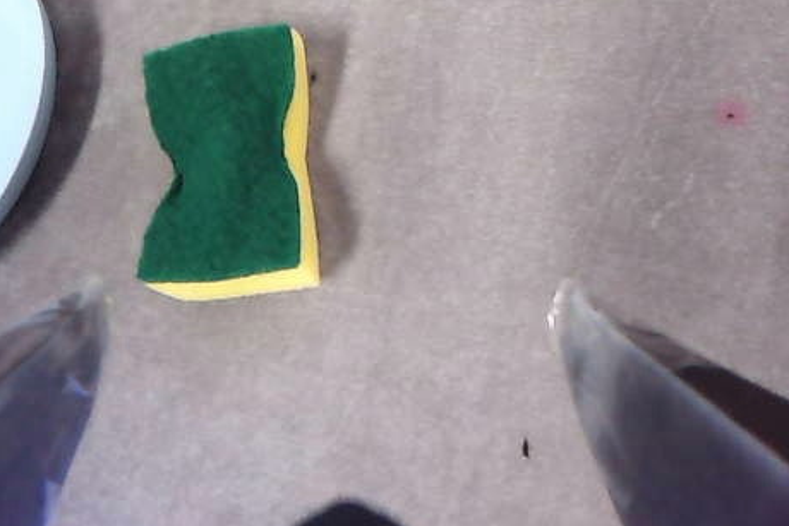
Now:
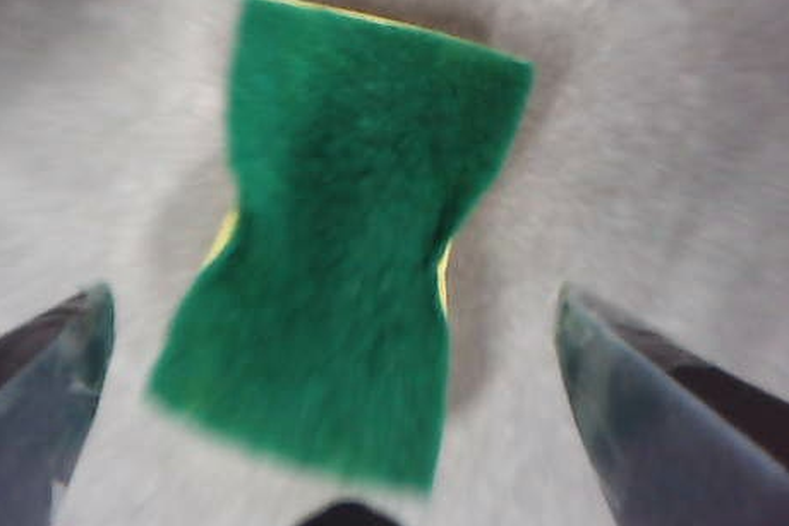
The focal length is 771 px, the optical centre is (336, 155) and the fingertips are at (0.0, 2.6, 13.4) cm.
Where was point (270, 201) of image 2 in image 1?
[184, 154]
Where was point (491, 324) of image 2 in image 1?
[349, 195]
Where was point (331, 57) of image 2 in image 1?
[189, 64]
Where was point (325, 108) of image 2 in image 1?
[193, 91]
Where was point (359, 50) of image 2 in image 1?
[200, 53]
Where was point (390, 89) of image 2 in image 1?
[221, 66]
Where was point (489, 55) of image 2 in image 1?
[265, 28]
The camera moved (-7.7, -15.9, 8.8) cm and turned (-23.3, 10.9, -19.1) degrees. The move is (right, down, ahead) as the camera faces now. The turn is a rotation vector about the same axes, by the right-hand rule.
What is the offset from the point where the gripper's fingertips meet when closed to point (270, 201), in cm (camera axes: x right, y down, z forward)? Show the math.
Same point in image 1: (184, 154)
Lens distortion: small
Without the rotation = (184, 154) rotated by (23.3, -10.9, 19.1) degrees = (67, -272)
Shift in y = -272 - 201 = -473 px
Pixels from centre = -272 - 155 = -427 px
Depth = (focal length × move down - pixels from centre × move ahead) / shift = (771 × (-15.9) - (-427) × 8.8) / (-473) = (-12258.9 - (-3757.6)) / (-473) = -8501.3 / (-473) = 18.0 cm
Right of the camera = (x - centre x) × depth / focal length = (270 - 336) × 18.0 / 771 = -1.5 cm
Down from the camera = (y - centre y) × depth / focal length = (201 - 155) × 18.0 / 771 = 1.1 cm
Offset = (right, down, depth) - fingertips = (-1.5, 1.1, 18.0) - (0.0, 2.6, 13.4) = (-1.5, -1.5, 4.6) cm
Between the fingers? no
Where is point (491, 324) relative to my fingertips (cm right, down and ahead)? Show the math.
Same point in image 1: (349, 195)
Lens distortion: small
Without the rotation = (349, 195) rotated by (23.3, -10.9, 19.1) degrees = (238, -151)
Shift in y = -151 - 324 = -475 px
Pixels from centre = -151 - 155 = -306 px
Depth = (focal length × move down - pixels from centre × move ahead) / shift = (771 × (-15.9) - (-306) × 8.8) / (-475) = (-12258.9 - (-2692.8)) / (-475) = -9566.1 / (-475) = 20.1 cm
Right of the camera = (x - centre x) × depth / focal length = (491 - 336) × 20.1 / 771 = 4.0 cm
Down from the camera = (y - centre y) × depth / focal length = (324 - 155) × 20.1 / 771 = 4.4 cm
Offset = (right, down, depth) - fingertips = (4.0, 4.4, 20.1) - (0.0, 2.6, 13.4) = (4.0, 1.8, 6.7) cm
Between the fingers? no
